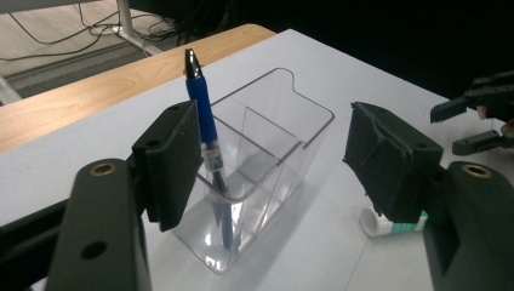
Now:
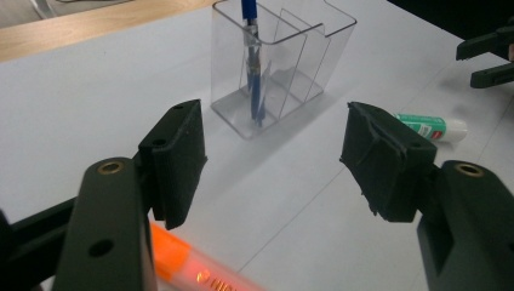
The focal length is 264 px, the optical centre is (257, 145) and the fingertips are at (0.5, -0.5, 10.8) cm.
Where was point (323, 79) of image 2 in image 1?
[303, 165]
